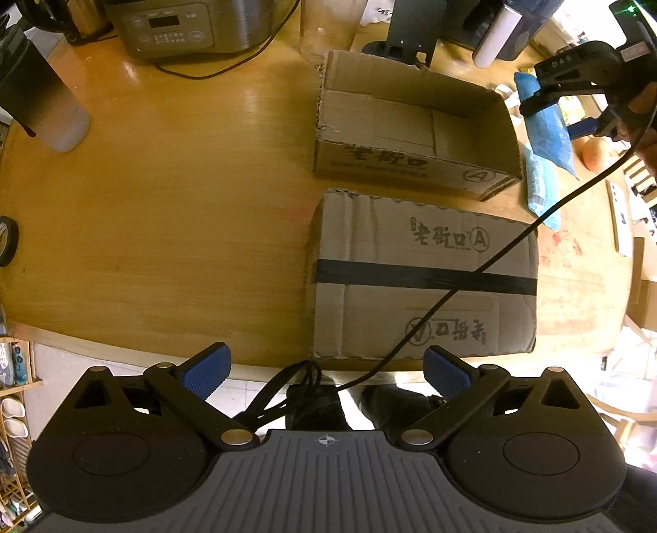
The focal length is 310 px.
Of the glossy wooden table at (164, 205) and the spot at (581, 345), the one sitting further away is the spot at (581, 345).
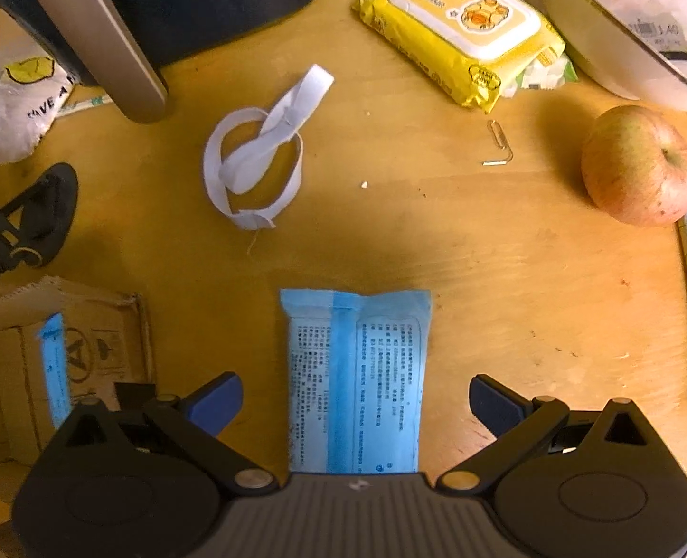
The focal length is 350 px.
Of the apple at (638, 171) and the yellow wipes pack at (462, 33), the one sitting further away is the yellow wipes pack.
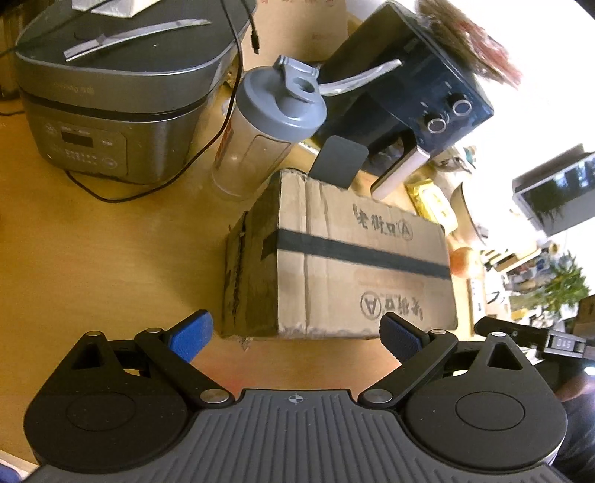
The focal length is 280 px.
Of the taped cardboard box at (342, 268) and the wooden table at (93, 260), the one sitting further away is the wooden table.
